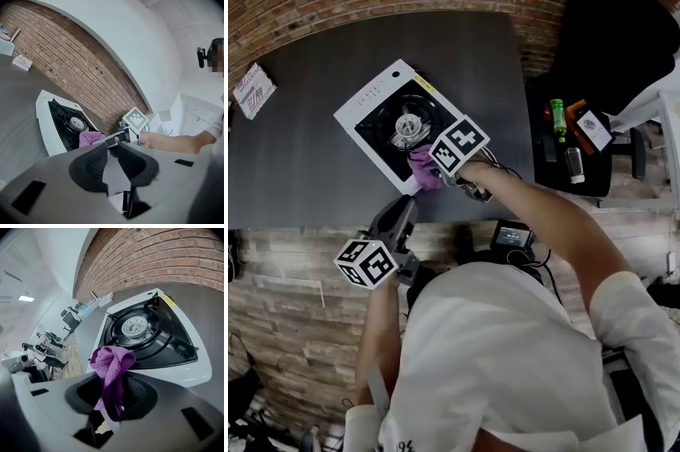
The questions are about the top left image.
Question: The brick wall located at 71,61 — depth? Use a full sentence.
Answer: Relative to the camera, the brick wall located at 71,61 sits at a depth of 54.6 cm.

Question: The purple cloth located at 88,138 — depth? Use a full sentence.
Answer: Relative to the camera, the purple cloth located at 88,138 sits at a depth of 18.4 cm.

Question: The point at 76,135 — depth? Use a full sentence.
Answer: Relative to the camera, the point at 76,135 sits at a depth of 20.4 cm.

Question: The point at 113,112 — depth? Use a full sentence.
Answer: Relative to the camera, the point at 113,112 sits at a depth of 96.7 cm.

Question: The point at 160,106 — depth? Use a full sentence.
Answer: Relative to the camera, the point at 160,106 sits at a depth of 106.5 cm.

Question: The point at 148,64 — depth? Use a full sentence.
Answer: Relative to the camera, the point at 148,64 sits at a depth of 70.1 cm.

